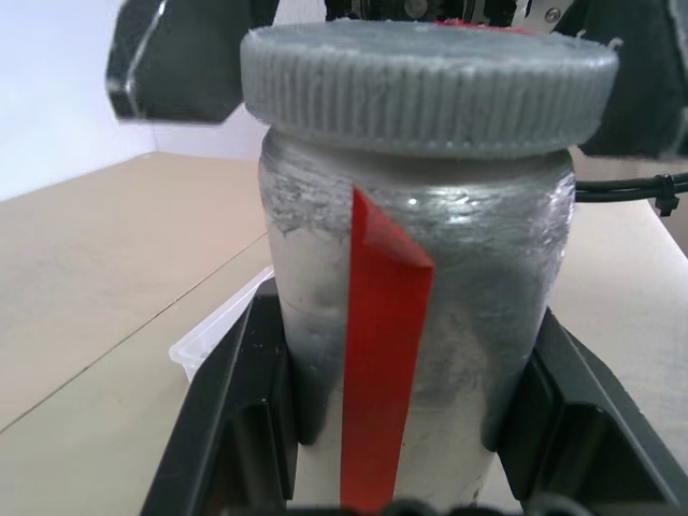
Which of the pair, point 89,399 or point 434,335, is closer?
point 434,335

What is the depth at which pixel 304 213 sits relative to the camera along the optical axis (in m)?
0.06

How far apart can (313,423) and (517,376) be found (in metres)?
0.03

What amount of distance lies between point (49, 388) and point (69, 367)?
1.9 cm

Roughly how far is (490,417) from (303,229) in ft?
0.14

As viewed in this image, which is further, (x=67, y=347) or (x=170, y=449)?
(x=67, y=347)

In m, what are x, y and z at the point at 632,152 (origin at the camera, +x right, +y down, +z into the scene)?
(0.041, -0.015, 0.061)

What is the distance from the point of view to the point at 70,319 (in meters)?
0.31

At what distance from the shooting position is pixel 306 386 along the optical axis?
0.221ft

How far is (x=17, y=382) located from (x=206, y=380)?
0.27 m

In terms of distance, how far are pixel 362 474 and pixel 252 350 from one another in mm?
27

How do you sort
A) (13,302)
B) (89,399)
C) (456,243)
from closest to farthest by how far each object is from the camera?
(456,243), (89,399), (13,302)

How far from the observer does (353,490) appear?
0.232ft

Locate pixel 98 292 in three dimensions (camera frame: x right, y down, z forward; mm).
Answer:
(-205, 30, 346)

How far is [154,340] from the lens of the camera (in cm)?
29.0

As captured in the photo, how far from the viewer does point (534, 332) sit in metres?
0.06

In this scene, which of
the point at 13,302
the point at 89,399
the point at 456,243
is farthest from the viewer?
the point at 13,302

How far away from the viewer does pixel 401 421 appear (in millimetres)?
63

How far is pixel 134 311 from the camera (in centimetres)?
32.1

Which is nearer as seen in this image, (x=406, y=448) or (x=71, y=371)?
(x=406, y=448)

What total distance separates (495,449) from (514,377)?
0.02 m

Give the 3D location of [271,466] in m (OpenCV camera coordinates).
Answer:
(-0.011, 0.032, 0.064)

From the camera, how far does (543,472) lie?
0.07 metres
